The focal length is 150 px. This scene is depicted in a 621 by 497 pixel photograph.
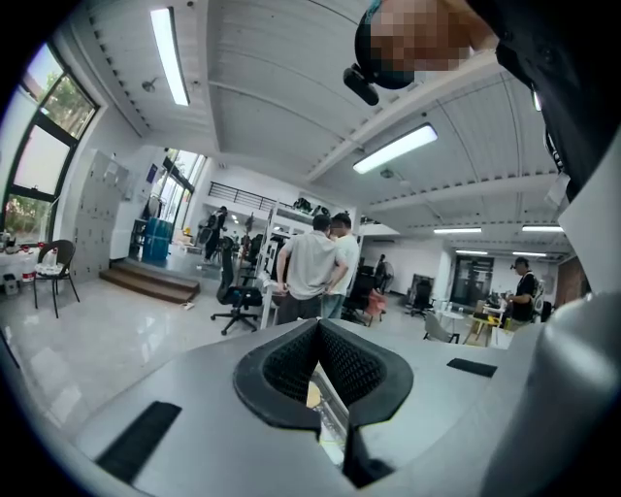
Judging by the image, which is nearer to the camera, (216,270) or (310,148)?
(310,148)

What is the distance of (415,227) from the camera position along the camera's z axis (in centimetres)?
418.9

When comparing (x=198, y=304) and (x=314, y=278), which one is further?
(x=198, y=304)

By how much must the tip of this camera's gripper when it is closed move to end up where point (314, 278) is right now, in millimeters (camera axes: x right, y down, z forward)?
(13, 188, 1020)

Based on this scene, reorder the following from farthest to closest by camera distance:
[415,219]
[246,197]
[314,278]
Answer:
[246,197], [415,219], [314,278]

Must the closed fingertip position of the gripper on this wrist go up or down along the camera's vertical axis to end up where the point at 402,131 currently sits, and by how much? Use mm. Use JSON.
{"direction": "up", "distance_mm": 1450}

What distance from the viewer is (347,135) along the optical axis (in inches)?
65.14

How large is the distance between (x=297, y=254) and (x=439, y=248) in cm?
558.8

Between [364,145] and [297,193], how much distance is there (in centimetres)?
608.8

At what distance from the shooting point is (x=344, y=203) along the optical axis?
3.389 m

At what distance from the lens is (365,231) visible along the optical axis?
536.3 cm

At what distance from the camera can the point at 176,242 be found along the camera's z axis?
4195 mm

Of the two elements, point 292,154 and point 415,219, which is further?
point 415,219

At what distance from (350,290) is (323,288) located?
6.331 ft

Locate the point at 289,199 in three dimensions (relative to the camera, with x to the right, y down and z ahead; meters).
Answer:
(-1.171, -2.490, 7.345)

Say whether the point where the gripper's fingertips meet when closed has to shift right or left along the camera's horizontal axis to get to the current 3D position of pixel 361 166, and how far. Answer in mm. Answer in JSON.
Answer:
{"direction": "right", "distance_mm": 660}

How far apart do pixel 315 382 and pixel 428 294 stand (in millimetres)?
4691

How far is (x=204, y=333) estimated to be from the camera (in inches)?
49.62

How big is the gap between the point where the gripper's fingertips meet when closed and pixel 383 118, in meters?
1.842

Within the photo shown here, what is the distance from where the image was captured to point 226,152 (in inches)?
88.38

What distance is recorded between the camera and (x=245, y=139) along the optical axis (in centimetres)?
199.6

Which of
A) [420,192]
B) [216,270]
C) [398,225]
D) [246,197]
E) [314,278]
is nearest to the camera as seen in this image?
[314,278]

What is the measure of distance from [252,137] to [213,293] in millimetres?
2747

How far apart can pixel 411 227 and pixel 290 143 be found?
14.367 ft

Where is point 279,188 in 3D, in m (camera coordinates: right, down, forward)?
(-1.648, -2.997, 7.096)

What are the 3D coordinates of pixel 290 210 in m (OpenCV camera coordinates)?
(-0.355, -0.614, 2.353)

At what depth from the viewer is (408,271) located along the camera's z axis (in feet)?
16.141
